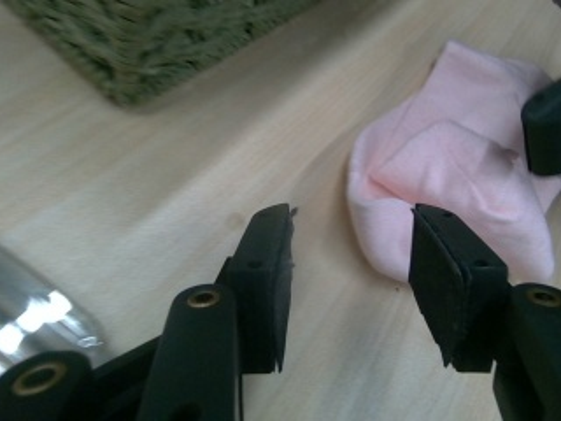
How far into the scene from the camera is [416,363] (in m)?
0.13

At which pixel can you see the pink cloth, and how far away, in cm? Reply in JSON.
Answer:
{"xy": [460, 188], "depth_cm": 12.6}

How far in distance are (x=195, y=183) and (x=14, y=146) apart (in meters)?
0.05

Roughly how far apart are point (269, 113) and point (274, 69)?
2.2cm

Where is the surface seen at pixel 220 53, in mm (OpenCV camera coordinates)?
(-21, -57, 139)

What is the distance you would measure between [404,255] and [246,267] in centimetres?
6.2

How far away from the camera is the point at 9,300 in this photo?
0.10 meters

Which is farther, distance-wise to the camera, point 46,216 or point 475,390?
point 475,390

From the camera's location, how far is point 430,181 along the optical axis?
0.419 feet

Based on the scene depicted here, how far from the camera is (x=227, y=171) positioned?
0.426 feet

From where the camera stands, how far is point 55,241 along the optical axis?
0.342 feet

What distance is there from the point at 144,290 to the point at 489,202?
0.11 metres

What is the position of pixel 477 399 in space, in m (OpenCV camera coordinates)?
(0.071, 0.068, 0.131)

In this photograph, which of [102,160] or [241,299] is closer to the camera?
[241,299]

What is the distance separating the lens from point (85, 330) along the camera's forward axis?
9.8 centimetres

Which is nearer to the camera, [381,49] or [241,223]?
[241,223]

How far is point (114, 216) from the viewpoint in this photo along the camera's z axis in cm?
11.2

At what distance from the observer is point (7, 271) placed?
9.7cm
